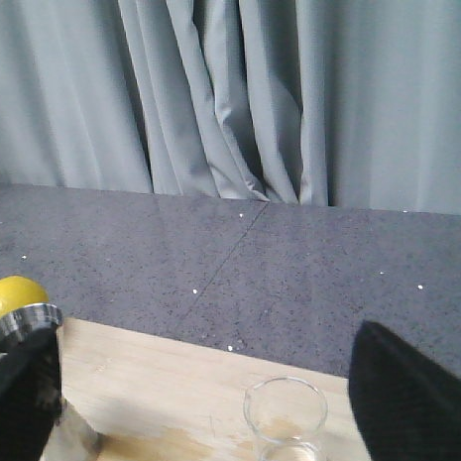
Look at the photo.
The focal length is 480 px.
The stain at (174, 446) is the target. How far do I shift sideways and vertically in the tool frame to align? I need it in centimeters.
left by 2.4 centimeters, down by 19.5 centimeters
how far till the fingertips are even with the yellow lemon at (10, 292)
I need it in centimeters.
about 29.1 centimeters
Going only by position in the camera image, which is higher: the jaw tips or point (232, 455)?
the jaw tips
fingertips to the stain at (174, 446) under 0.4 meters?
yes
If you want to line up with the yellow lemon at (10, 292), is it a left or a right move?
left
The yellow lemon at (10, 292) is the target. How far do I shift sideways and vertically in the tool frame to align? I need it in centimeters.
left by 17.5 centimeters, down by 13.7 centimeters
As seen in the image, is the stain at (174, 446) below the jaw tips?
yes
